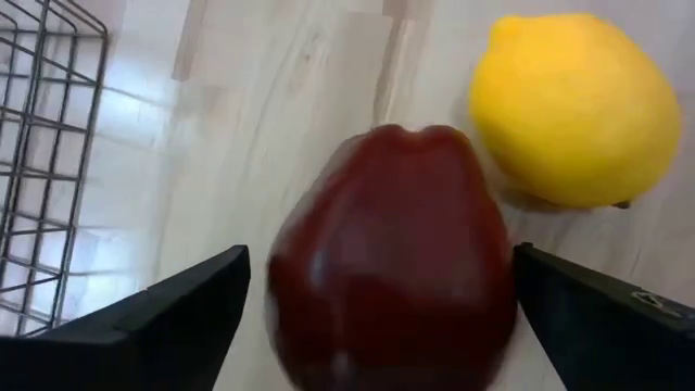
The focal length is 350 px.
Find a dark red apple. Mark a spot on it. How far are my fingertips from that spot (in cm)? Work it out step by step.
Where the fingertips would meet: pixel (383, 260), depth ≈ 11.0 cm
Dark red apple: pixel (392, 255), depth ≈ 9.2 cm
Forward = object depth − fingertip depth = 9.2 − 11.0 = -1.8 cm
Right of the fingertips ≈ 0.1 cm
Down from the fingertips ≈ -0.4 cm
Total distance = √(forward² + right² + down²) = √((-1.8)² + 0.1² + (-0.4)²) = 1.8 cm
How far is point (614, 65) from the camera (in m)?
0.095
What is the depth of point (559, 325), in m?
0.085
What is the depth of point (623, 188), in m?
0.103
